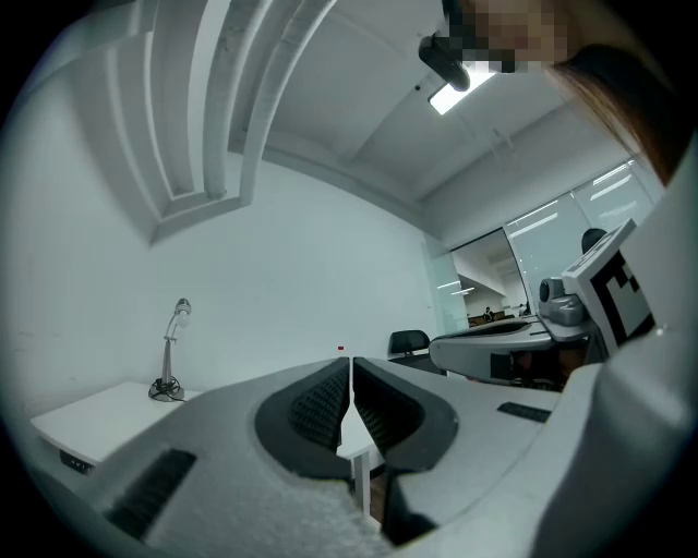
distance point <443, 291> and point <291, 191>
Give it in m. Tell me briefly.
About 2.068 meters.

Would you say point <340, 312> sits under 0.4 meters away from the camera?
No

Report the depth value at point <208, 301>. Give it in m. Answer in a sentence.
The depth is 0.697 meters.

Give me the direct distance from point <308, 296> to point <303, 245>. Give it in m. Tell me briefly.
About 0.366 meters.

